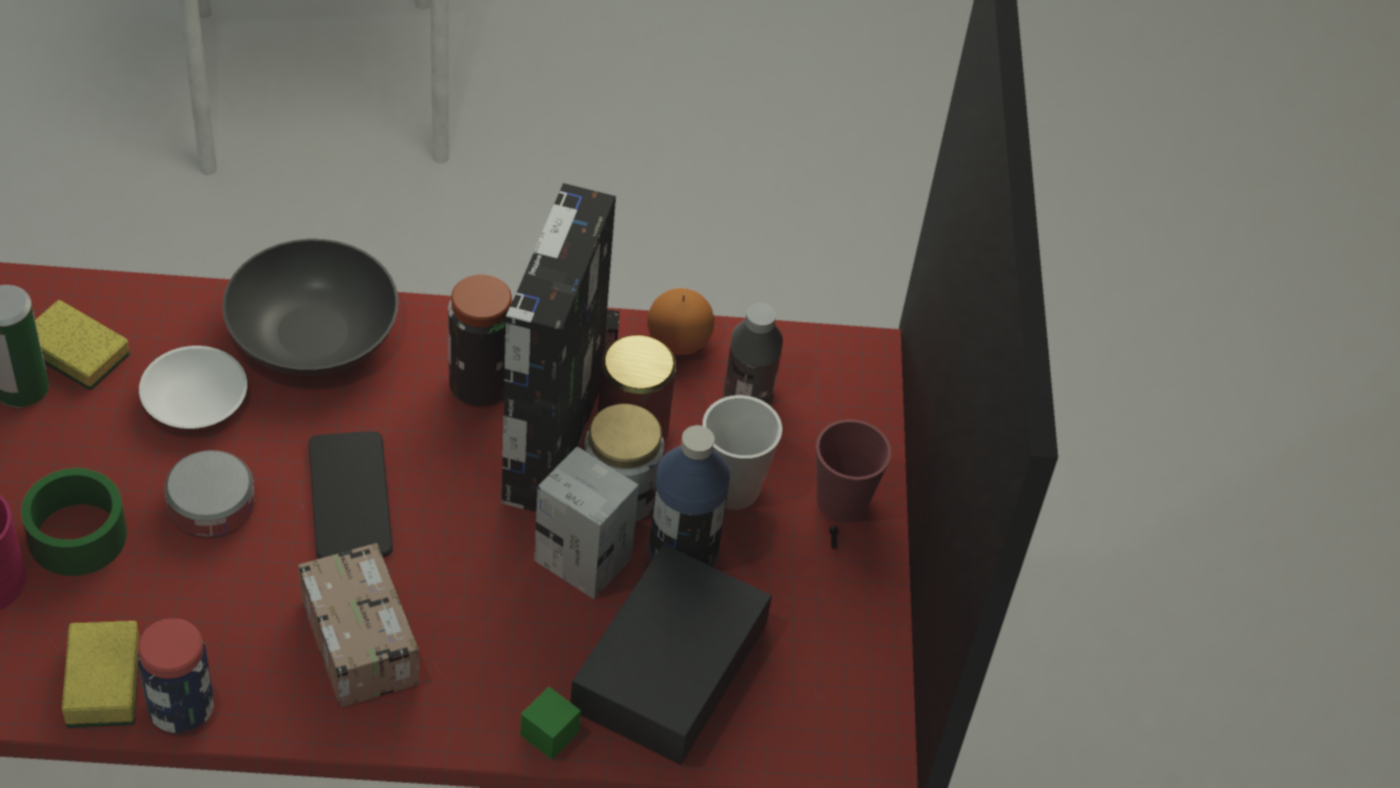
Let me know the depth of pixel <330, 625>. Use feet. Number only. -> 6.9
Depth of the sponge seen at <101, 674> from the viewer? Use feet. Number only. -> 6.9
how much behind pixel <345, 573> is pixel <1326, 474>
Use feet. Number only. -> 4.6
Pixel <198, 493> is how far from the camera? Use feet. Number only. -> 7.3
